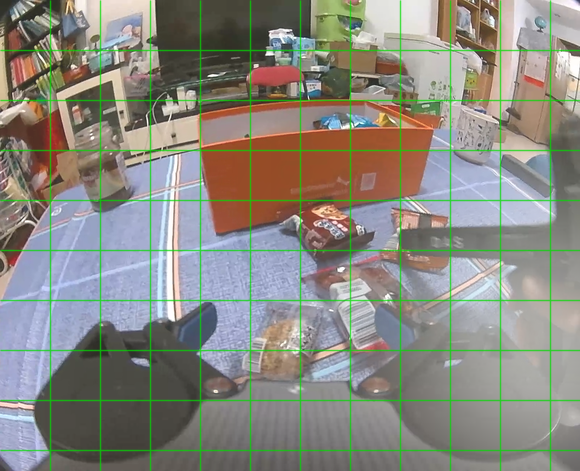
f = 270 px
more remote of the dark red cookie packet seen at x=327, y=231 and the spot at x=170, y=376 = dark red cookie packet seen at x=327, y=231
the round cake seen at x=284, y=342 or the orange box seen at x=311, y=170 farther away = orange box
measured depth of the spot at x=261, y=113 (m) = 0.38
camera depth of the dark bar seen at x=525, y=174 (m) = 0.44
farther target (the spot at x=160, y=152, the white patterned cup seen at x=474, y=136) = spot at x=160, y=152
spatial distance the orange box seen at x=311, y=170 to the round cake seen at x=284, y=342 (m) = 0.18
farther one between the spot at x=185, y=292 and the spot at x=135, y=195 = spot at x=135, y=195
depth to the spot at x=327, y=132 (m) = 0.26
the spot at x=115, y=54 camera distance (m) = 1.00
